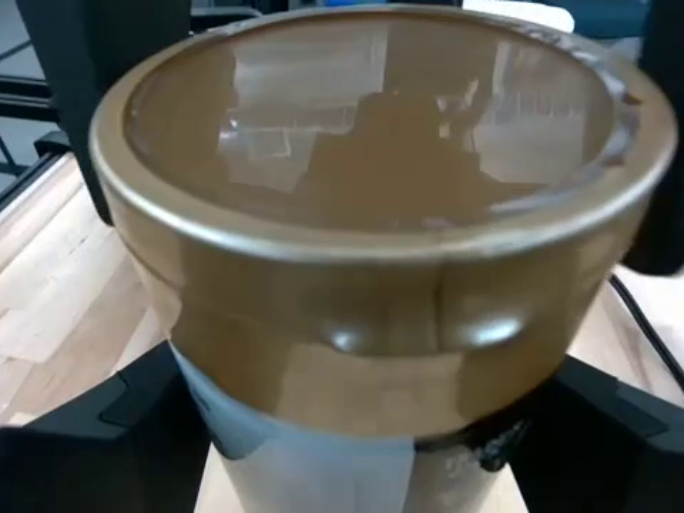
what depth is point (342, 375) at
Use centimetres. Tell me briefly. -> I'd say 5.3cm.
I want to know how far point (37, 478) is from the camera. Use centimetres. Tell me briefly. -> It's roughly 3.9cm from the lens.
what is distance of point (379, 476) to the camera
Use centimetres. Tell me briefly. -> I'd estimate 6.6cm.
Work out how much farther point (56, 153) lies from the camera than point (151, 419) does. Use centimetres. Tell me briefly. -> The gap is 42.4cm.
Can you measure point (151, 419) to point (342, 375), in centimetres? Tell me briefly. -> About 2.9cm, straight-line.
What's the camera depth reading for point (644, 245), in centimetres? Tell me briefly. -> It's about 5.5cm away.
